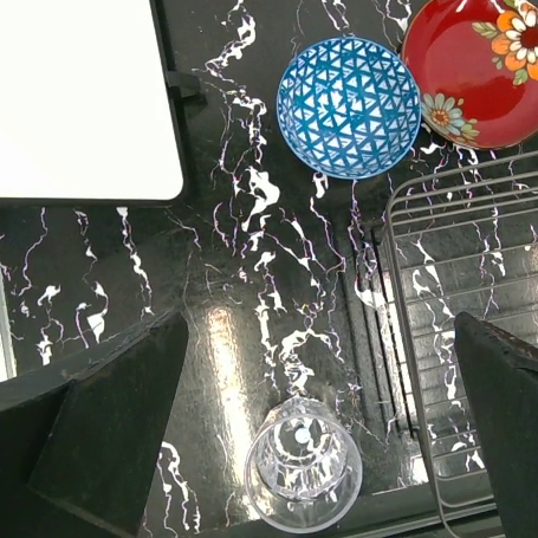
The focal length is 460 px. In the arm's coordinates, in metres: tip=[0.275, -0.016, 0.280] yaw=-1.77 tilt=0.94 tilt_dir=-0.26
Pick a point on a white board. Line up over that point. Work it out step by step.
White board: pixel (59, 112)
Going straight down, the gripper lands at: (299, 301)
Error right in the picture ≈ -0.169 m
Error up in the picture ≈ 0.128 m
Picture right, in the arm's axes = (cos(yaw), sin(yaw)) = (cos(-1.77), sin(-1.77)) = (-0.198, -0.980)
Picture up, in the arm's axes = (-sin(yaw), cos(yaw)) = (0.980, -0.198)
Move = error right * picture right + error up * picture up = -0.169 * (-0.198, -0.980) + 0.128 * (0.980, -0.198) = (0.159, 0.140) m
New position = tip + move = (0.275, -0.016) + (0.159, 0.140) = (0.434, 0.124) m
Distance to move = sqrt(0.159^2 + 0.140^2) = 0.212 m
Lined up before moving (within 0.02 m)? 0.212 >= 0.02, so no
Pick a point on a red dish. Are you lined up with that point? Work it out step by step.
Red dish: pixel (483, 53)
Going straight down, the gripper lands at: (299, 301)
Error right in the picture ≈ 0.170 m
Error up in the picture ≈ 0.237 m
Picture right, in the arm's axes = (cos(yaw), sin(yaw)) = (cos(-1.77), sin(-1.77)) = (-0.198, -0.980)
Picture up, in the arm's axes = (-sin(yaw), cos(yaw)) = (0.980, -0.198)
Move = error right * picture right + error up * picture up = 0.170 * (-0.198, -0.980) + 0.237 * (0.980, -0.198) = (0.199, -0.214) m
New position = tip + move = (0.275, -0.016) + (0.199, -0.214) = (0.474, -0.230) m
Distance to move = sqrt(0.199^2 + (-0.214)^2) = 0.292 m
Lined up (within 0.02 m)? 0.292 >= 0.02, so no
